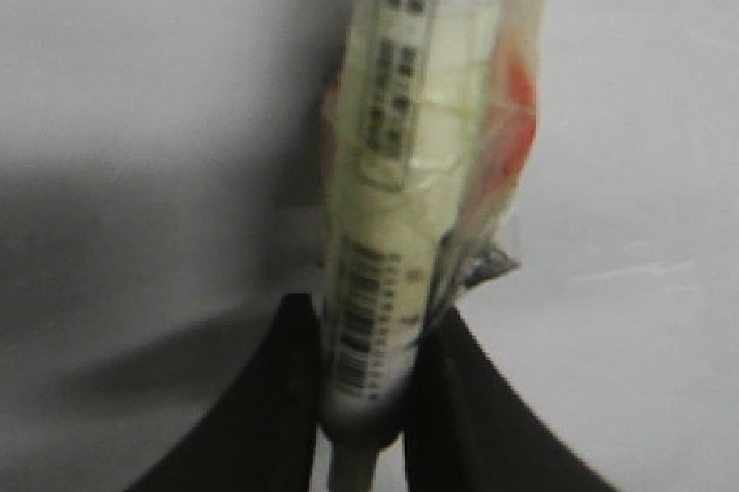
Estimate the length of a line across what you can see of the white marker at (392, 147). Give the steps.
Actual size ≈ 1.8 cm
Edges: (333, 135), (481, 166)
Size in the image = √((481 − 333)² + (166 − 135)²) = 151 px
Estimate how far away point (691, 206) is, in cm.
13.3
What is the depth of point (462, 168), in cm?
8.4
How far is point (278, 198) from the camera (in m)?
0.121
